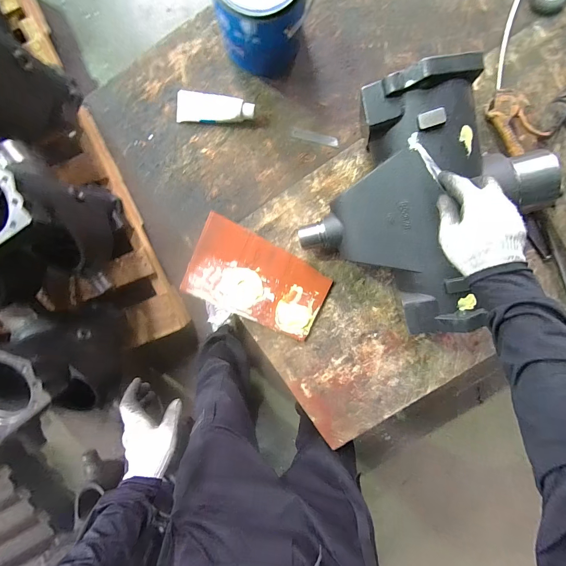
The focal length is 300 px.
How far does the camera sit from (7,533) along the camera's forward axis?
1.240 m

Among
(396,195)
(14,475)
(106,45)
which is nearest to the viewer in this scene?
(396,195)

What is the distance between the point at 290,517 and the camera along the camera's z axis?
1.698ft

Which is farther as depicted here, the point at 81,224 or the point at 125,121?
the point at 81,224

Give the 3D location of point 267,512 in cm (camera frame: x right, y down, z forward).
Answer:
(-2.6, 39.2, 51.1)

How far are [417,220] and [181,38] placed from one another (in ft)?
1.796

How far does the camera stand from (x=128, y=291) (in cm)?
104.3

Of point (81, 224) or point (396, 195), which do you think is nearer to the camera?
point (396, 195)

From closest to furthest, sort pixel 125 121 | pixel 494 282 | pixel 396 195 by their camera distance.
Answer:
pixel 494 282, pixel 396 195, pixel 125 121

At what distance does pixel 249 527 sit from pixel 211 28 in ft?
2.856

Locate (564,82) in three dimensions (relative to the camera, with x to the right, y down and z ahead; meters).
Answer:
(0.578, -0.413, 0.615)

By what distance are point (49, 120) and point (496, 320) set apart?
3.680ft

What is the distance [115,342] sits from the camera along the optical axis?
104.4cm

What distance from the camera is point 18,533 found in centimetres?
123.2

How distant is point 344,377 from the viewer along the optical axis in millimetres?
698

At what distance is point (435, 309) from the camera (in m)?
0.505

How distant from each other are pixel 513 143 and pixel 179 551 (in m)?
0.949

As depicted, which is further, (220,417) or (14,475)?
(14,475)

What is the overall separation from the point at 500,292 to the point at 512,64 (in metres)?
0.588

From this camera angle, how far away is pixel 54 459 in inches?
49.07

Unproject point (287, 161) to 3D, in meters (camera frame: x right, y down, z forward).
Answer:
(0.010, -0.249, 0.615)

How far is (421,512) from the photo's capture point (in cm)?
130.2

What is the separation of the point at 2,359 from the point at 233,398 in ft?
1.671
